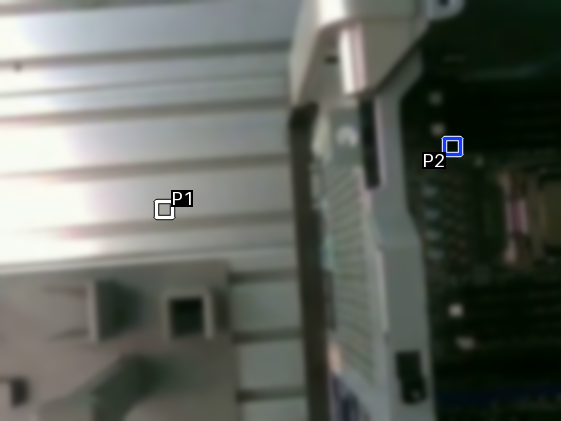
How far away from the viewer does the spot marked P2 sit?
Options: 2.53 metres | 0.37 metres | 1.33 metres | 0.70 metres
0.37 metres
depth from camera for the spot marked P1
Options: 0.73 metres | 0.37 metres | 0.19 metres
0.37 metres
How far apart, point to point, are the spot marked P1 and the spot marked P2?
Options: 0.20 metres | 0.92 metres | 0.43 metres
0.20 metres
